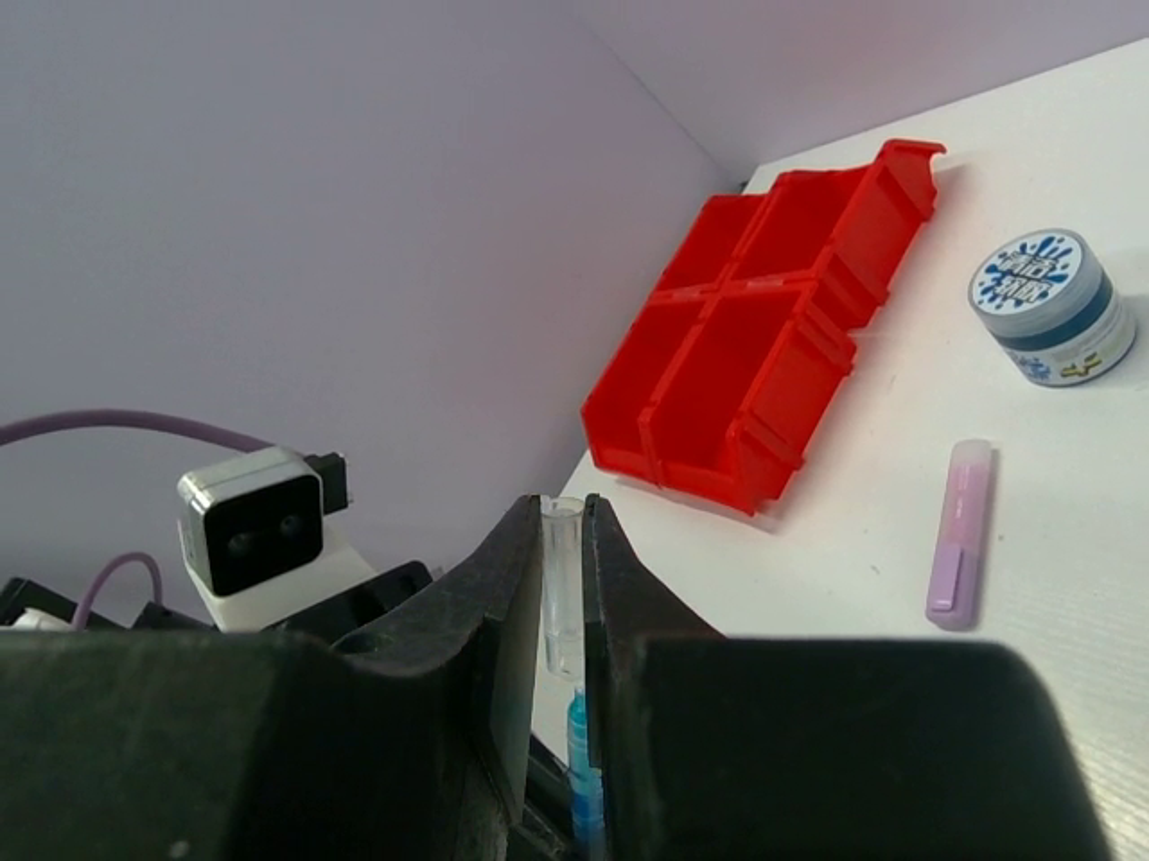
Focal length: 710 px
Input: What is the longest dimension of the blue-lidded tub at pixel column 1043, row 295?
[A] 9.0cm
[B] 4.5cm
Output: A
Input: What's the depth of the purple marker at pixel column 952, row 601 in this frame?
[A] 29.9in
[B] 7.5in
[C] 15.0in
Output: C
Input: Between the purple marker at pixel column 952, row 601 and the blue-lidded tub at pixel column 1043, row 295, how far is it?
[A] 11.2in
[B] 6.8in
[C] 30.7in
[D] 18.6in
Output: B
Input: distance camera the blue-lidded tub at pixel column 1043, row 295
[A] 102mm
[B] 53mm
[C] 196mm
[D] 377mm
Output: D
